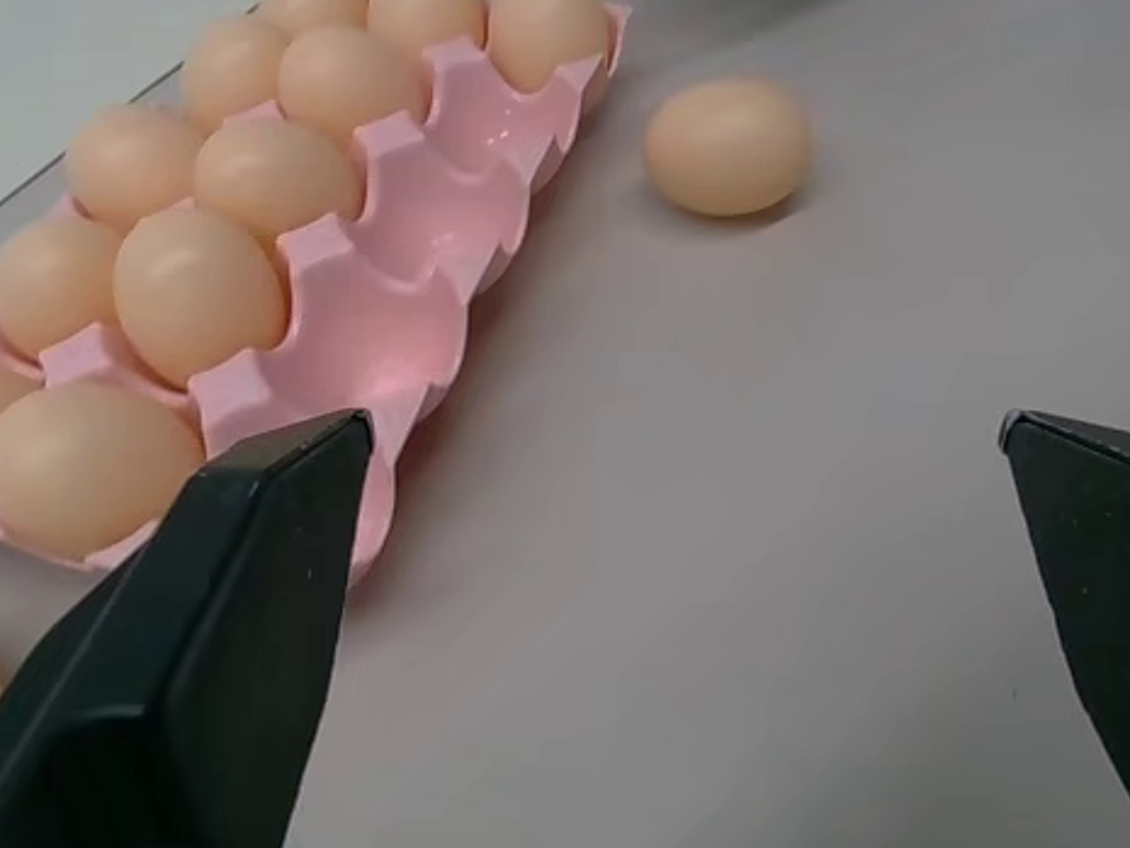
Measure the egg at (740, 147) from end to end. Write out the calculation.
True size ≈ 4.5 cm
Opposite edges: (645, 147), (810, 147)
Apparent size = 810 - 645 = 165 px
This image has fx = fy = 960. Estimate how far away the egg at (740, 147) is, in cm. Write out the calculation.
Distance from the camera = focal length × true size / apparent size = 960 × 4.5 / 165 = 26.2 cm
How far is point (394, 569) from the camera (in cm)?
21.5
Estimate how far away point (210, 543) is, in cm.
6.8
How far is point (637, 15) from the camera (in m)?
0.348
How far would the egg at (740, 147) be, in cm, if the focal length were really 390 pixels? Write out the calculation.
Distance from the camera = focal length × true size / apparent size = 390 × 4.5 / 165 = 10.6 cm
